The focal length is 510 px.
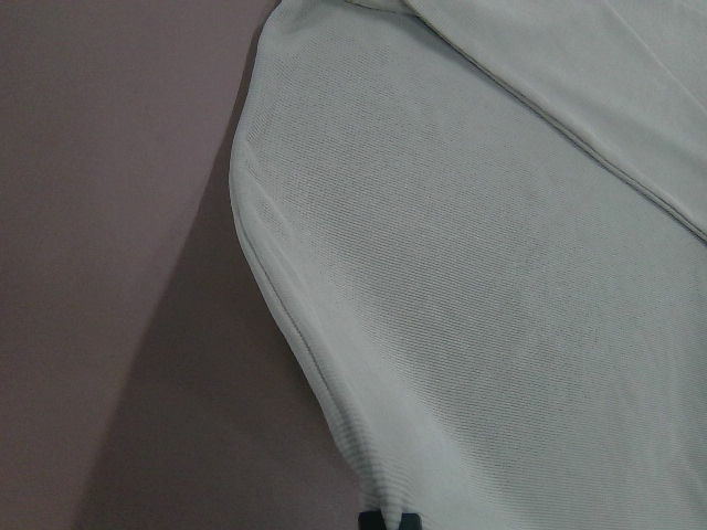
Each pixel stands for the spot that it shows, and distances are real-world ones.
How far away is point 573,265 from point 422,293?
0.137 m

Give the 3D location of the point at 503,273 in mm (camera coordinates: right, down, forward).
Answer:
(106, 4, 366)

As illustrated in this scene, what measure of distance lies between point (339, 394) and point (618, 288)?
31.0 cm

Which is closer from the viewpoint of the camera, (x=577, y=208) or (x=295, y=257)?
(x=295, y=257)

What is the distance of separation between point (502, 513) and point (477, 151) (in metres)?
0.249

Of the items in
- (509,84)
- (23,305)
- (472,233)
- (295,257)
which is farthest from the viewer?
(509,84)

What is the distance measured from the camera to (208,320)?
28.3cm

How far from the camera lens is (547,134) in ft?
1.336

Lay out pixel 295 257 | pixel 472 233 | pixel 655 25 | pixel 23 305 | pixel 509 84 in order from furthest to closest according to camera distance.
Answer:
pixel 655 25 > pixel 509 84 > pixel 472 233 > pixel 295 257 > pixel 23 305

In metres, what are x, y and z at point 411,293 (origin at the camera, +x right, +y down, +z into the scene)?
(0.037, 0.016, 0.334)

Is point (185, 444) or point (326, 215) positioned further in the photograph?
point (326, 215)

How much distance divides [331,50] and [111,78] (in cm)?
13.9

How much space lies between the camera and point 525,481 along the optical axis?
0.344 m

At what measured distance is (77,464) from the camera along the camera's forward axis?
0.815 feet

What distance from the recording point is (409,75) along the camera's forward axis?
36.4 cm

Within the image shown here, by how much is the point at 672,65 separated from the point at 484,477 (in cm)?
42.7

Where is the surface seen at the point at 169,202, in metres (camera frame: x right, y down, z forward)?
(-0.103, -0.036, 0.286)

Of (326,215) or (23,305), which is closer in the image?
(23,305)

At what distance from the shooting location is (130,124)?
28.5 centimetres

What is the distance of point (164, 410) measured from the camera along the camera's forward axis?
0.877ft

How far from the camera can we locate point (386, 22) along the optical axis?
0.364 m

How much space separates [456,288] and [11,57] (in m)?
0.290

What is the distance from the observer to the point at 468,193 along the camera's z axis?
36.6 cm
